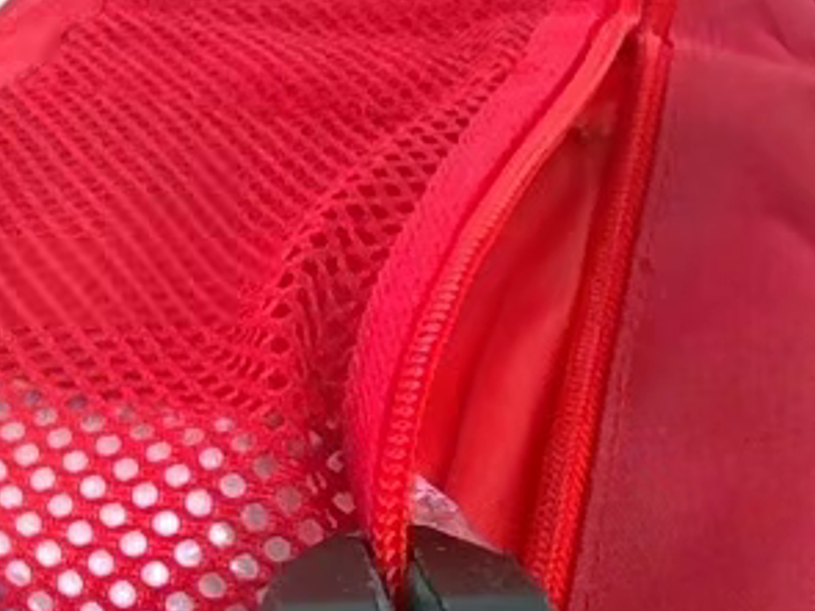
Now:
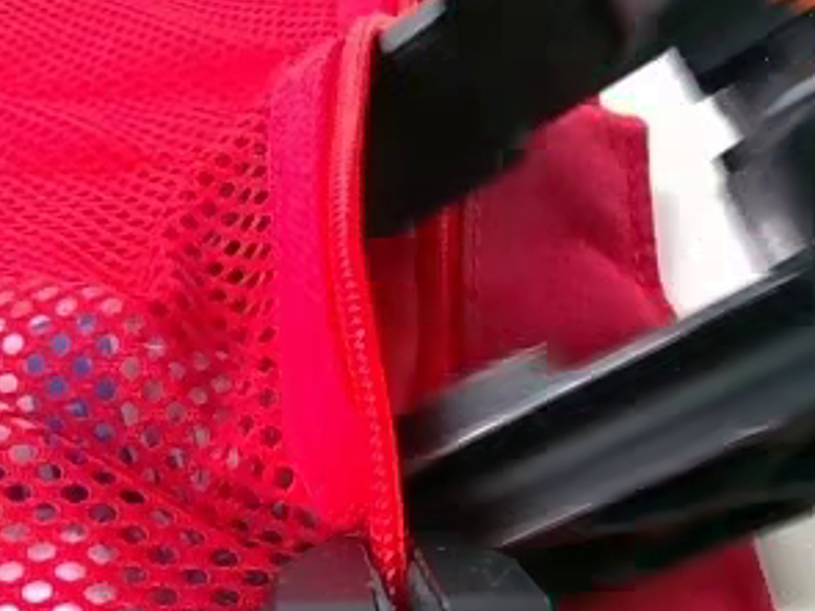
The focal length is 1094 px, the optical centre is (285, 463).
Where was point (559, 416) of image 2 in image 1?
moved
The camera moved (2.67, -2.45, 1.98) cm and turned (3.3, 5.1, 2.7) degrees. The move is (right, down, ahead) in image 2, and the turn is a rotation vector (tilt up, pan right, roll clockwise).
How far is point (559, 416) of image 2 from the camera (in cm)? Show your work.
In image 1: it moved, so can't triangulate
Depth ≈ 10.5 cm
